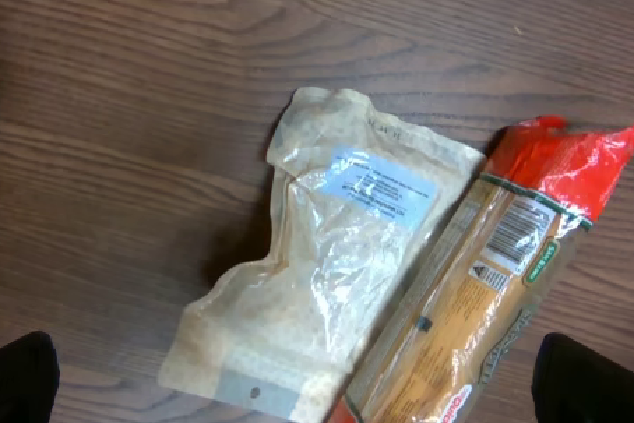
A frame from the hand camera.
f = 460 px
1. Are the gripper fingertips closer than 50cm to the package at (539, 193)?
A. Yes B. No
A
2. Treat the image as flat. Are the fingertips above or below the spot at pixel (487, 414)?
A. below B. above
B
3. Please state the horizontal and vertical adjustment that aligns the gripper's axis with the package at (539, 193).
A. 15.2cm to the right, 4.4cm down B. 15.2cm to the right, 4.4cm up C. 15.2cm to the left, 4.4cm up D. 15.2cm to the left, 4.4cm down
A
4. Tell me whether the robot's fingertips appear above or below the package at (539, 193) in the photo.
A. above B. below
B
